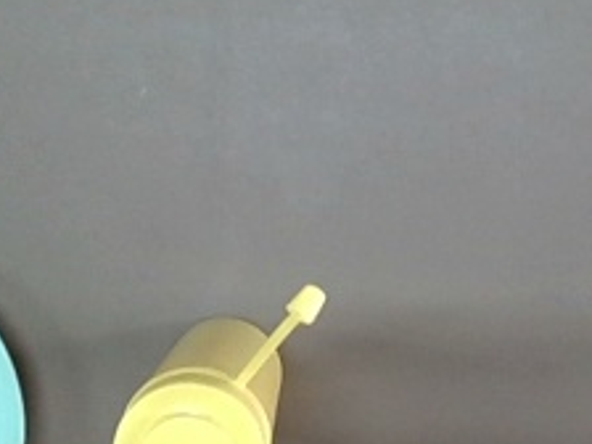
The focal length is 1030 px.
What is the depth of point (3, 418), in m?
0.567
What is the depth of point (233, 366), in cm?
45.7
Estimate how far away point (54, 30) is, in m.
0.558
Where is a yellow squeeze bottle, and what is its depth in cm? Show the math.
Location: (194, 440)
Edge pixels: (153, 374), (273, 416)
Apparent span = sqrt((273 - 153)^2 + (416 - 374)^2) = 127 px
True span: about 5.3 cm
Depth = focal length * true span / apparent span = 1030 * 5.3 / 127 = 43.0 cm
